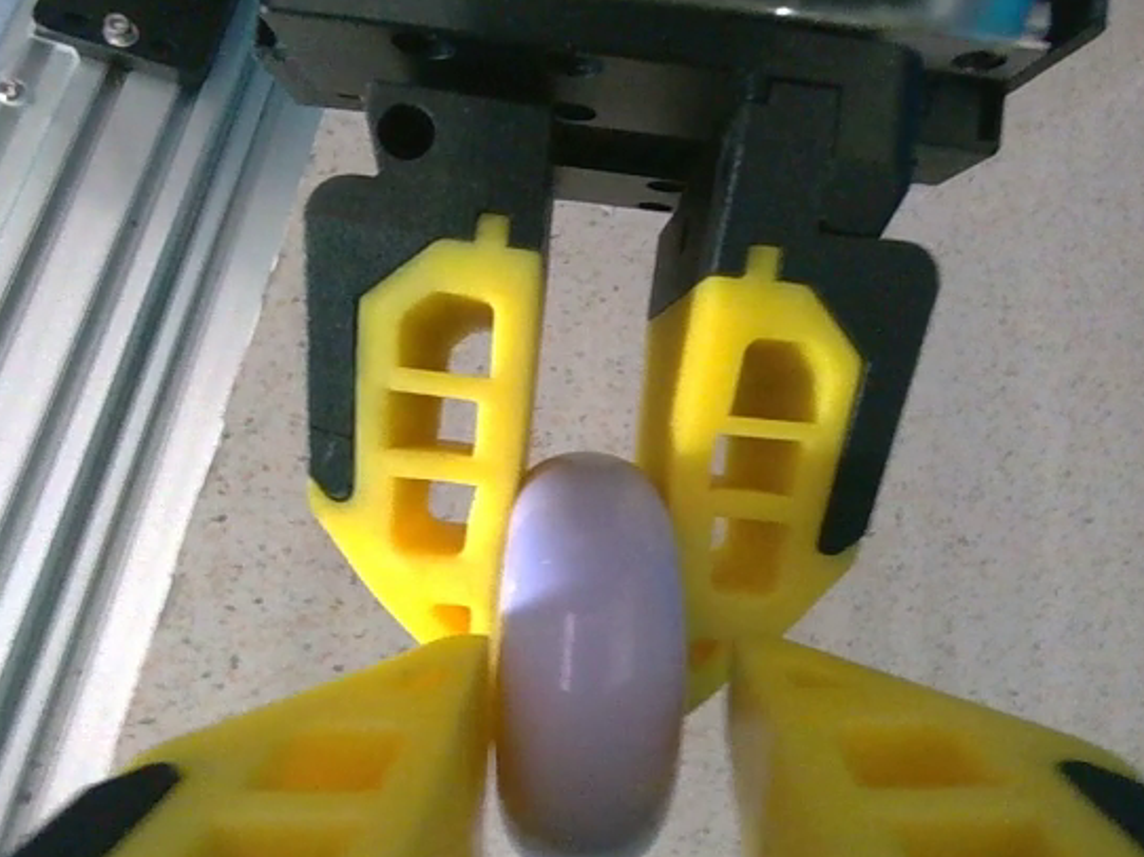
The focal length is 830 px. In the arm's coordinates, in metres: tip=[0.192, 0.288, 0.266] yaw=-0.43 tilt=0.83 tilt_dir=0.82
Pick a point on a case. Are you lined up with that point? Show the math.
Case: pixel (594, 699)
Where the gripper would land if lowered straight down: (612, 676)
Gap right in the image ≈ -0.007 m
Gap up in the image ≈ -0.002 m
Image right, in the arm's axes = (cos(yaw), sin(yaw)) = (cos(-0.43), sin(-0.43)) = (0.909, -0.417)
Image up, in the arm's axes = (-sin(yaw), cos(yaw)) = (0.417, 0.909)
Move = gap right * image right + gap up * image up = -0.007 * (0.909, -0.417) + (-0.002) * (0.417, 0.909) = (-0.007, 0.001) m
Target = tip + move = (0.192, 0.288) + (-0.007, 0.001) = (0.185, 0.289) m
Distance to move = sqrt((-0.007)^2 + 0.001^2) = 0.007 m
Lined up (within 0.02 m)? 0.007 < 0.02, so yes
